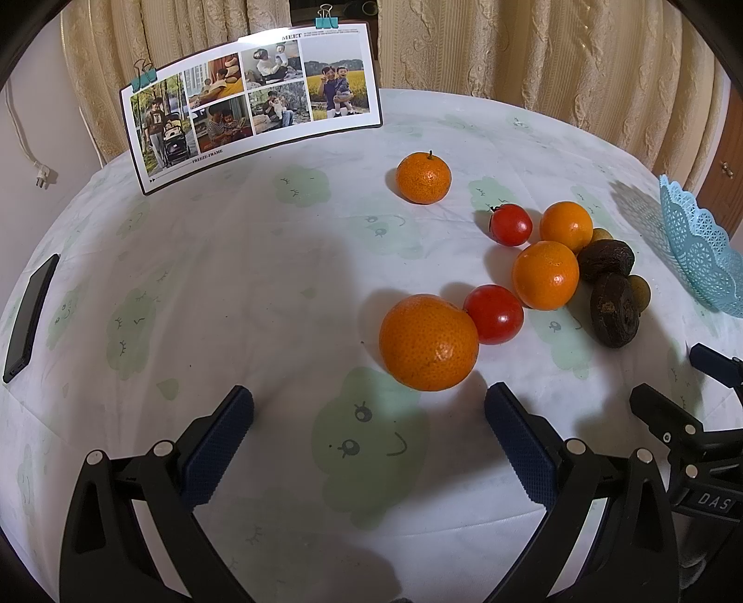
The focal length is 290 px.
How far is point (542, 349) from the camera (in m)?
0.123
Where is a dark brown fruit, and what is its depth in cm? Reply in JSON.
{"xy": [612, 321], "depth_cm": 10.9}
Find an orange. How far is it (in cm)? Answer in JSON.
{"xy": [429, 346], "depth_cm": 9.2}
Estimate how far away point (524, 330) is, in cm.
13.0
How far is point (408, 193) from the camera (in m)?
0.182
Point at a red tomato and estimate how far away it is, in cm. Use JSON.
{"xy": [493, 308], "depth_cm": 11.2}
